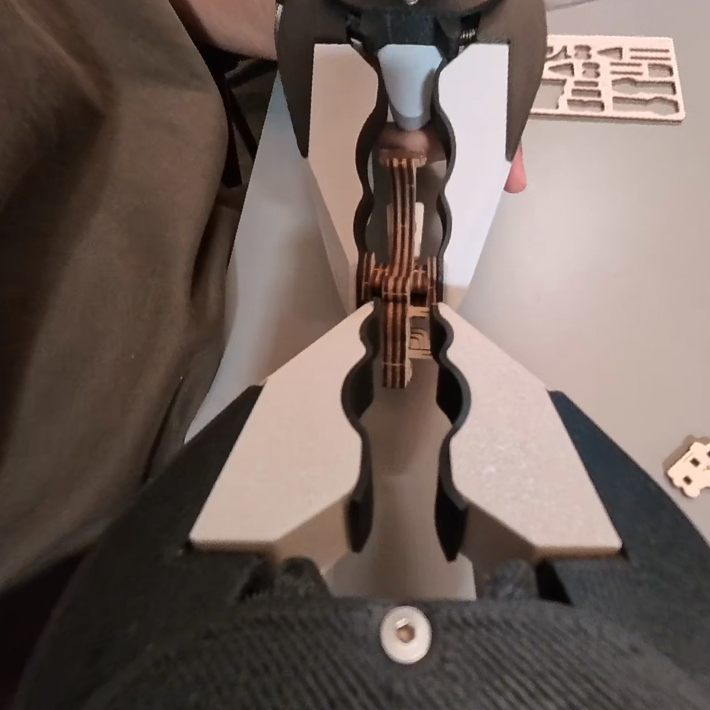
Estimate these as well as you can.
Between the spot at pixel (263,349) and the spot at pixel (382,88), the one that lies farther from the camera is the spot at pixel (263,349).
The distance between the lens and the spot at pixel (688,405) is 0.175 m.
Comparing the spot at pixel (60,493) and the spot at pixel (256,122), the more distant object is the spot at pixel (256,122).
The distance from the camera to the spot at pixel (39,3) comes out to 0.184 m.
The spot at pixel (60,493) and the spot at pixel (688,405) are 0.270 m apart.
The spot at pixel (479,27) lies at roughly 0.142 m from the camera.
